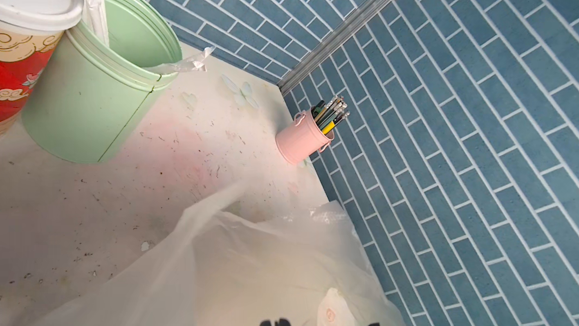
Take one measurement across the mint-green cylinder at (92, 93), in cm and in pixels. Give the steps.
Real size ≈ 18.4 cm
Opposite edges: (49, 152), (154, 9)
Size in pixels = sqrt((154 - 49)^2 + (152 - 9)^2) = 177 px
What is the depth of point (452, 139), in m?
0.653
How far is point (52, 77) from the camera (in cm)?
24.9
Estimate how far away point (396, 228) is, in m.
0.723
